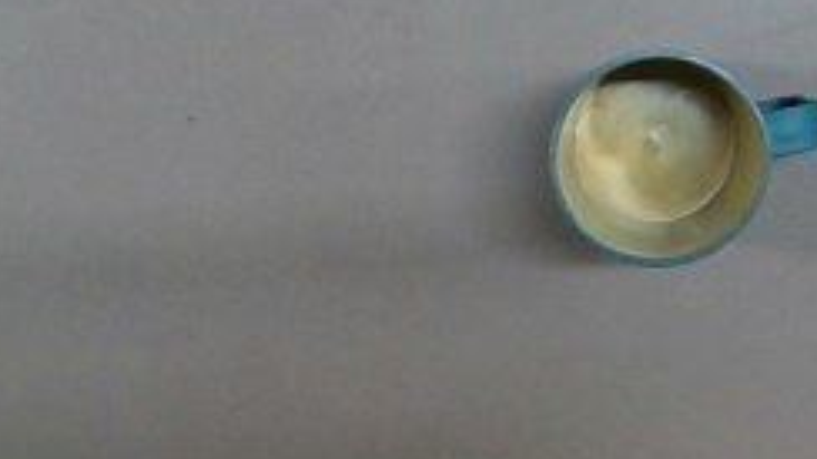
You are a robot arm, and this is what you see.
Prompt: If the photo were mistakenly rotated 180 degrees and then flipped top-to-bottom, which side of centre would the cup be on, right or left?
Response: left

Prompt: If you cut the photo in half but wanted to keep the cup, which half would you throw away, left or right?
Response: left

